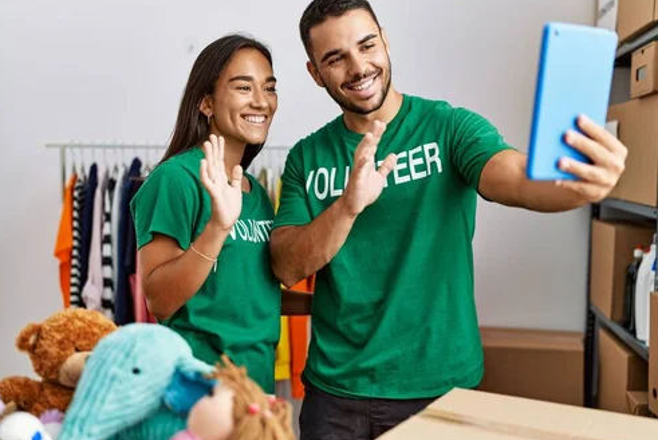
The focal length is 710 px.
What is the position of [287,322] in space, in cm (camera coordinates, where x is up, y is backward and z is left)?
(-37, -257, 15)

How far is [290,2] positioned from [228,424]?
242 cm

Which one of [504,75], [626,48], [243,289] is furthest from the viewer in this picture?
[504,75]

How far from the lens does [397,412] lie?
4.75 feet

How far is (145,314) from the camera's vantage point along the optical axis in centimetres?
259

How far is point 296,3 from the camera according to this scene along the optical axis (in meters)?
2.88

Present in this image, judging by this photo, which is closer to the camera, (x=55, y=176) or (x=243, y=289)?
(x=243, y=289)

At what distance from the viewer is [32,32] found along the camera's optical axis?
3.12 meters

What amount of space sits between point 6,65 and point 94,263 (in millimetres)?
1119

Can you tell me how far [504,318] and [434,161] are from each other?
1532mm

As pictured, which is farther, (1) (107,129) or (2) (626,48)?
(1) (107,129)

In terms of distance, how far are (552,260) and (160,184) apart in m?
1.86

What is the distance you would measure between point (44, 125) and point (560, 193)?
2.57m

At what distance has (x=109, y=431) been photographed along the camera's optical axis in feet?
2.61

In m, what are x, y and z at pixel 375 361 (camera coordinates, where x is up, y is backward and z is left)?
(-0.29, -1.43, -0.09)

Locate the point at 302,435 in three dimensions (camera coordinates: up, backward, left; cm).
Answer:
(-48, -157, 6)

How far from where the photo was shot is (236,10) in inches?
115

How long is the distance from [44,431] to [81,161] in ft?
7.97

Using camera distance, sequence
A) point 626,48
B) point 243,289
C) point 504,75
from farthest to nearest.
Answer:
point 504,75 → point 626,48 → point 243,289

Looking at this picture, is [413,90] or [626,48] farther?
[413,90]

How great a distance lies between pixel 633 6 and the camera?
2110mm

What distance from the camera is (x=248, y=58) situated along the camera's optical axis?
1.52 metres

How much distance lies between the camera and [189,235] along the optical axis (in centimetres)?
134
